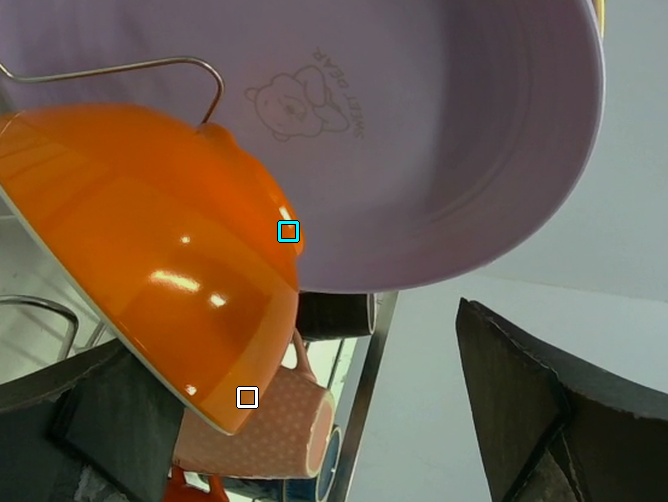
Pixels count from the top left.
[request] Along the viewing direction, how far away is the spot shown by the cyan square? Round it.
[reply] 6 inches
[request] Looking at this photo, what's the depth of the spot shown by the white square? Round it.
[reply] 5 inches
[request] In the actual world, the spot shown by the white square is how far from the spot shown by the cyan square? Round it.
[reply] 2 inches
